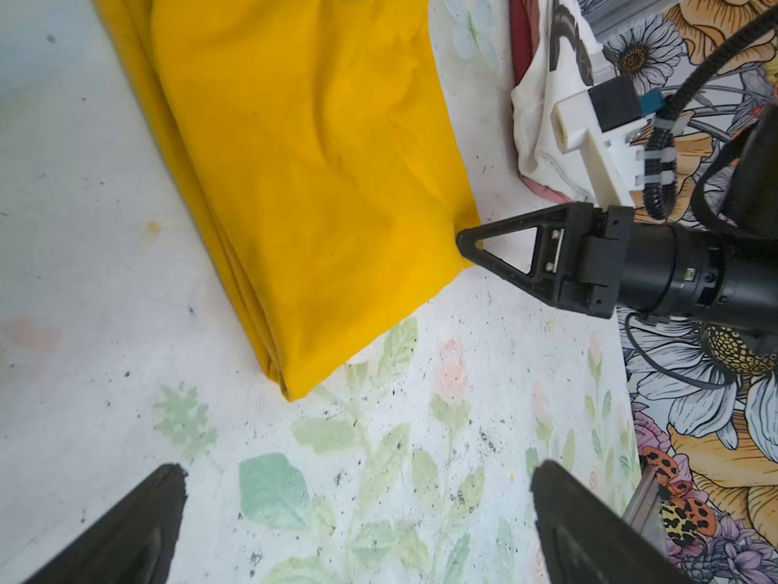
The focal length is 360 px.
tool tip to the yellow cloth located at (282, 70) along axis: 15.8 centimeters
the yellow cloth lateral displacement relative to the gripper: Left: 3.9 centimeters
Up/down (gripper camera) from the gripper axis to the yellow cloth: Up
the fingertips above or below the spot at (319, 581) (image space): Above
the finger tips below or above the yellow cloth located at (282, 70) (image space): Below
